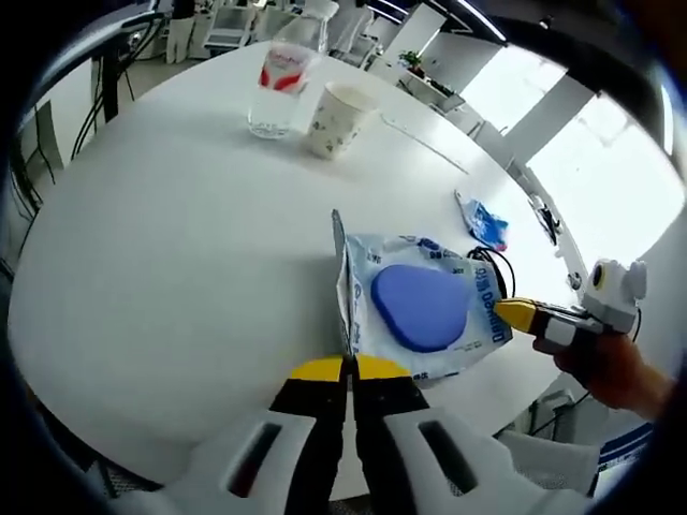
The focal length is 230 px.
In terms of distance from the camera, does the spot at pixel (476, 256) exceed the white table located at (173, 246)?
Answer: yep
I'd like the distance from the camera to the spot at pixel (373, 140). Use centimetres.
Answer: 34.4 cm
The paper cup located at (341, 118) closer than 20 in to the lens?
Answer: yep
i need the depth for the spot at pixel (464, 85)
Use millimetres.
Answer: 2965 mm
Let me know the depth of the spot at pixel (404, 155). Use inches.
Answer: 14.6 in
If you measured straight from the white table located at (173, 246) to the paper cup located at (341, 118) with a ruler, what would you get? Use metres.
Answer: 0.194 m
